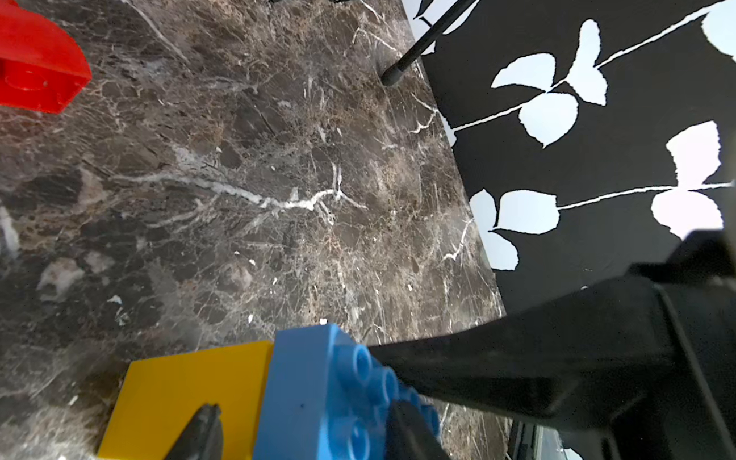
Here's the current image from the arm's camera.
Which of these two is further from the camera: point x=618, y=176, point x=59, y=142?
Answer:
Probably point x=618, y=176.
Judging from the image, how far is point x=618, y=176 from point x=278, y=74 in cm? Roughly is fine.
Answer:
I get 58 centimetres.
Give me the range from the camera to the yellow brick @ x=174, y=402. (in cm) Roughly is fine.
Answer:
The camera is 12 centimetres from the yellow brick @ x=174, y=402.
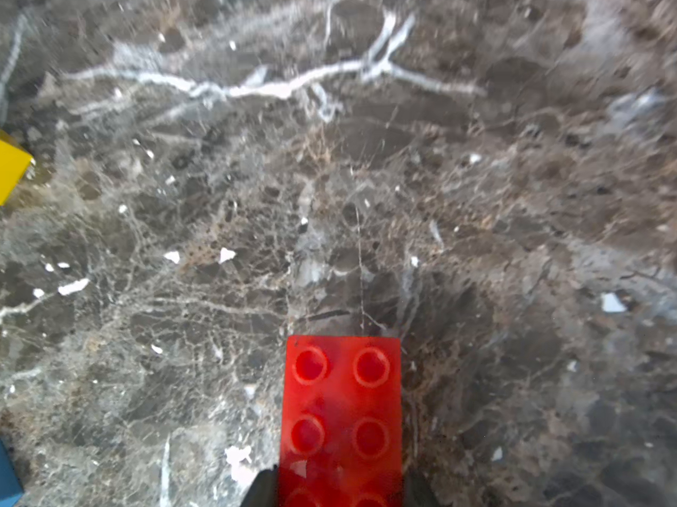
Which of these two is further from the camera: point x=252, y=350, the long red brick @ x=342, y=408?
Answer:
Probably point x=252, y=350.
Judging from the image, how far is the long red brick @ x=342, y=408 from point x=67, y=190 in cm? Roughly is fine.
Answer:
I get 19 centimetres.
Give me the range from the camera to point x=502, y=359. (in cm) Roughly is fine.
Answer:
The camera is 13 centimetres from point x=502, y=359.
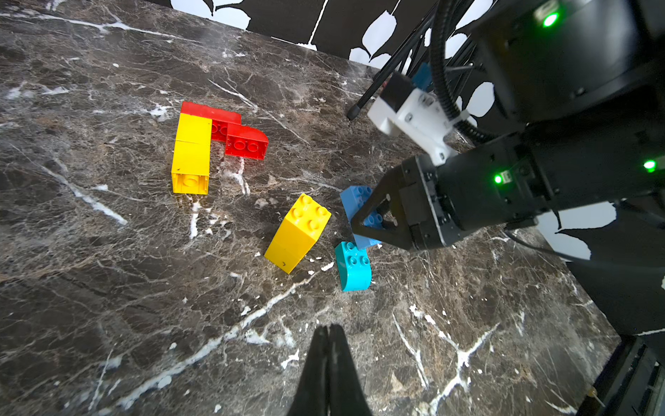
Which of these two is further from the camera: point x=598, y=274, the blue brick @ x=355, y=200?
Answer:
Probably point x=598, y=274.
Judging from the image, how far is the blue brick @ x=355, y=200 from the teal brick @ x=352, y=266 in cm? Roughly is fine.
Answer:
I get 7 centimetres.
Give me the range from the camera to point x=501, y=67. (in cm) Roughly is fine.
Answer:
The camera is 12 centimetres from point x=501, y=67.
